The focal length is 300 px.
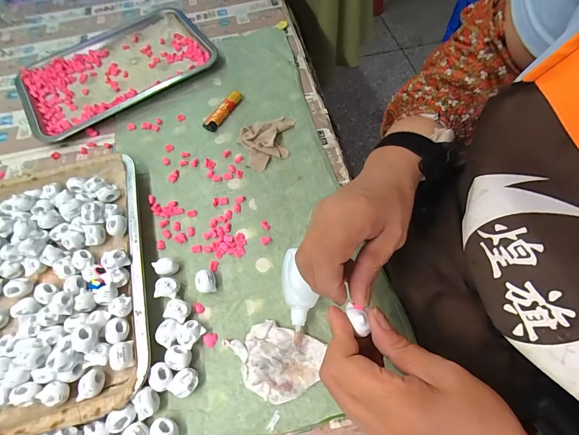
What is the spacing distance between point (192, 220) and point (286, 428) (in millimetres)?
251

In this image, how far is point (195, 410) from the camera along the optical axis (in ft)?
0.951

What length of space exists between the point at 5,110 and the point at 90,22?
247 mm

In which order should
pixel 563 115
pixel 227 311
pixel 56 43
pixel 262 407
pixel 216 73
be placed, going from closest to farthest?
pixel 563 115 < pixel 262 407 < pixel 227 311 < pixel 216 73 < pixel 56 43

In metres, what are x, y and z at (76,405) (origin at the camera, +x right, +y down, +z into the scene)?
(-0.198, 0.175, 0.278)

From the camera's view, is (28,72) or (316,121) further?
(28,72)

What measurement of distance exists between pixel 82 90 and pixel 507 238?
0.624 m

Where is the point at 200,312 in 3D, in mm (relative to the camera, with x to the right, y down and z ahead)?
(-99, 105, 330)

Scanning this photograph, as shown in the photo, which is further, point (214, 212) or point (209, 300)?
point (214, 212)

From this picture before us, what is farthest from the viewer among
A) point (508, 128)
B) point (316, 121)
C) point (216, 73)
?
point (216, 73)

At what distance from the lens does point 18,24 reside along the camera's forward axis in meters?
0.603

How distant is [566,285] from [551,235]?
1.28 inches

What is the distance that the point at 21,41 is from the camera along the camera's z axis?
1.919ft

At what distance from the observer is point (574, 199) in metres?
0.187

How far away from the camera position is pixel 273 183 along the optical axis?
403mm

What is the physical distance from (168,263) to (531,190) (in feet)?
1.117

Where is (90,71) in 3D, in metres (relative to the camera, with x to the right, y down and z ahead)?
(-0.347, -0.254, 0.521)

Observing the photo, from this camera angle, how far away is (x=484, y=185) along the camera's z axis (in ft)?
0.762

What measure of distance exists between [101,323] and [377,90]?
1397 millimetres

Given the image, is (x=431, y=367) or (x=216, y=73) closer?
(x=431, y=367)

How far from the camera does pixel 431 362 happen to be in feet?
0.669

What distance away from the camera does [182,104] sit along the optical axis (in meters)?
0.473

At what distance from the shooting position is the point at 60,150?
454 millimetres
